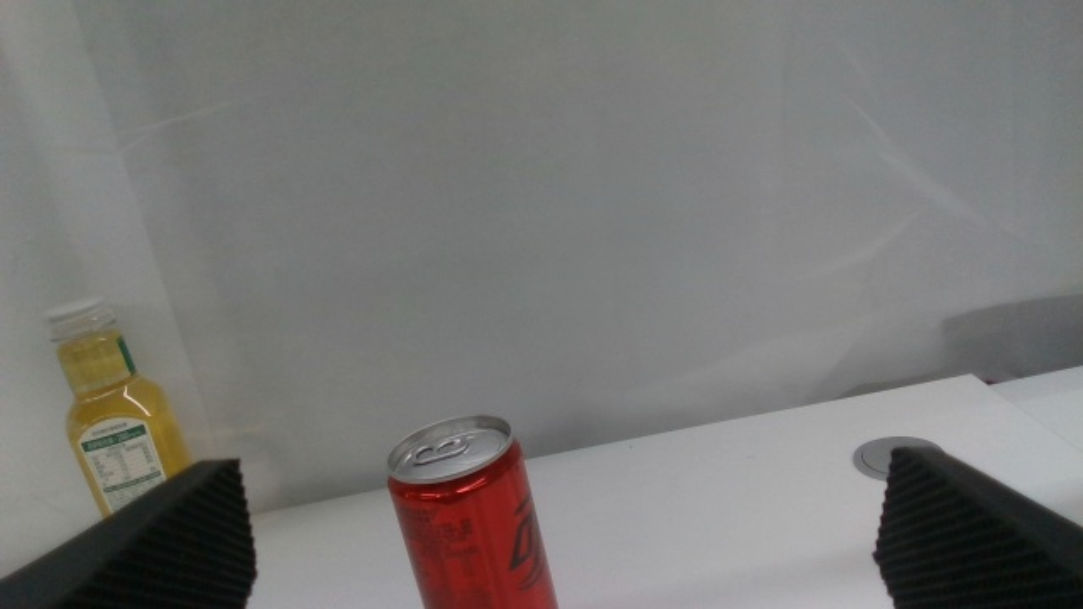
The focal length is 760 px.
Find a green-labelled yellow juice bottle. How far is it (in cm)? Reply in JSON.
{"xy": [126, 438], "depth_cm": 53.8}
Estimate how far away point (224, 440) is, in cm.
62.1
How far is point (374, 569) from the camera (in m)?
0.516
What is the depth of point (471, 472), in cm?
29.5
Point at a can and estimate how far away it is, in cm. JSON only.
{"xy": [457, 467], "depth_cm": 30.0}
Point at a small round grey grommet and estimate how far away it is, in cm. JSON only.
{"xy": [874, 450], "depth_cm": 52.9}
